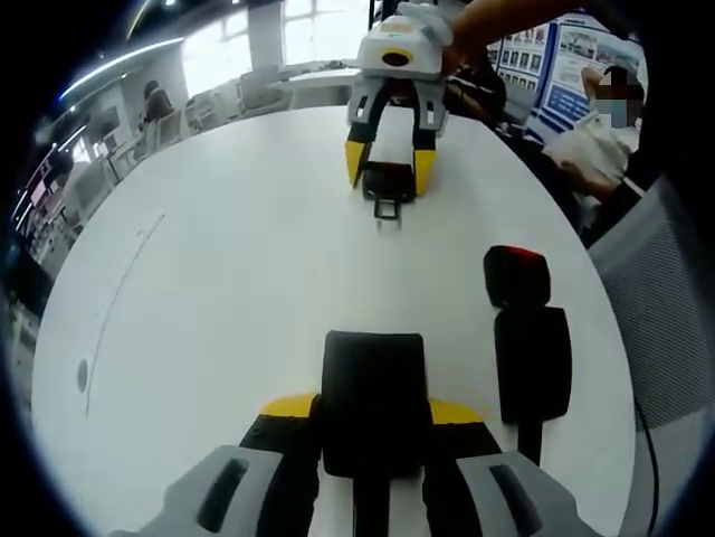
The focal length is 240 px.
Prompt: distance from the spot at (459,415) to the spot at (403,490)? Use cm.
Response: 6.3 centimetres

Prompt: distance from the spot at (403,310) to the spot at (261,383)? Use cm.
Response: 10.5 centimetres

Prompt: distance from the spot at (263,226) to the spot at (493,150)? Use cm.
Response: 41.4 centimetres

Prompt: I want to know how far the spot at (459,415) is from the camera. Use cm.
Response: 8.4 centimetres

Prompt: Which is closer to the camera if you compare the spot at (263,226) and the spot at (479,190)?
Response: The spot at (263,226)

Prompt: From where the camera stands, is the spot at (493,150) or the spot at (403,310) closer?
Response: The spot at (403,310)

